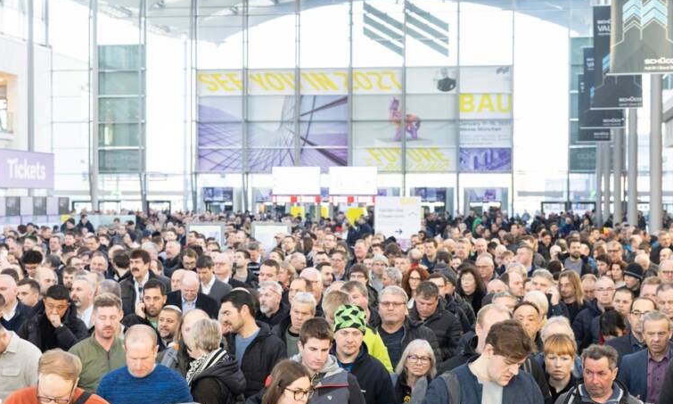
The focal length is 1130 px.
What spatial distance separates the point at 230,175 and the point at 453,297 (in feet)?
116

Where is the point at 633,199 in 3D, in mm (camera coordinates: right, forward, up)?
(8259, 31466, 75)

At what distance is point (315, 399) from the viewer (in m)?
5.90

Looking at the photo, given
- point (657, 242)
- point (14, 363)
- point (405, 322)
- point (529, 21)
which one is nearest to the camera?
point (14, 363)

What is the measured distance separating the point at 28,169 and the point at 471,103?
1906 centimetres

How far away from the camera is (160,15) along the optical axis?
4646 centimetres

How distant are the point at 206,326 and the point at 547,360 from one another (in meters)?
2.10

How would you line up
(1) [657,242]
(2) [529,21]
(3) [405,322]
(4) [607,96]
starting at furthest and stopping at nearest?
(2) [529,21] > (4) [607,96] > (1) [657,242] > (3) [405,322]

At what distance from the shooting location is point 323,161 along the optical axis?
4538cm

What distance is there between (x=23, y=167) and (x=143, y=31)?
53.9 ft

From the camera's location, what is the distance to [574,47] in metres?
43.3

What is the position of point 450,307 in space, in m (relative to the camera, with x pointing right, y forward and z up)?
(1.10, 10.95, -1.02)

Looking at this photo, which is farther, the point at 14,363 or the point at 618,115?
the point at 618,115

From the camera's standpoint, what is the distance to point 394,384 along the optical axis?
24.1 ft

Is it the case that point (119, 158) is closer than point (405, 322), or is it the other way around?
point (405, 322)

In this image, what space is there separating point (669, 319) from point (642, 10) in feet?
37.4

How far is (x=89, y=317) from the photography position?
32.8 feet

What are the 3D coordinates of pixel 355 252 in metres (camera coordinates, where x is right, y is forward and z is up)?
(0.30, 18.13, -0.81)

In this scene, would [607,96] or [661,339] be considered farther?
[607,96]

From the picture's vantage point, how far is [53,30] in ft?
158

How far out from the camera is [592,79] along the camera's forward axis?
30.8 meters

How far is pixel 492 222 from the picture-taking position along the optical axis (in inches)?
1365

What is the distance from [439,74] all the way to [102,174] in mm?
14820
